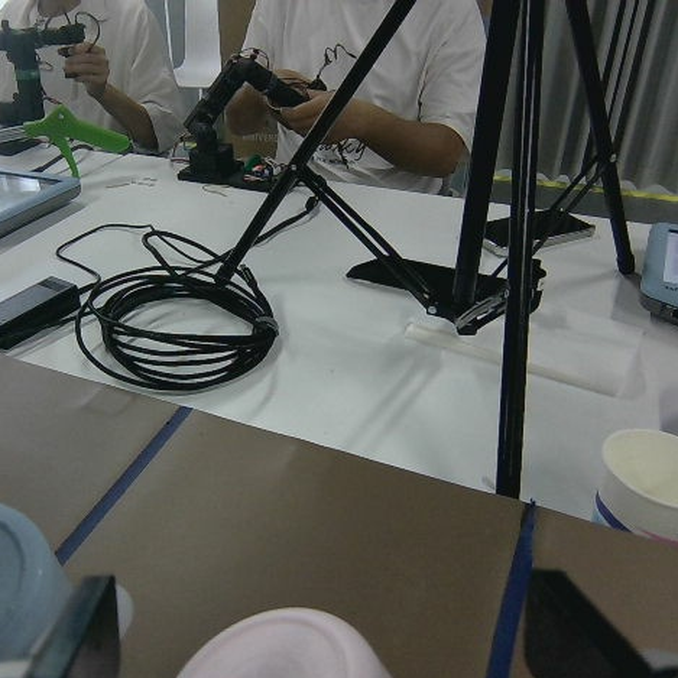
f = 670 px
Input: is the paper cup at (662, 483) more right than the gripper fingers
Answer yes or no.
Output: yes
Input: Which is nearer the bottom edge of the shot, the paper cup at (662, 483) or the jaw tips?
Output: the jaw tips
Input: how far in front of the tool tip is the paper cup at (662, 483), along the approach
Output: ~0.253 metres
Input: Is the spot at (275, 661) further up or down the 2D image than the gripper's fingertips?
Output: down
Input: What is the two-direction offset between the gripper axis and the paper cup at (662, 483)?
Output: 0.232 metres to the right, 0.055 metres down
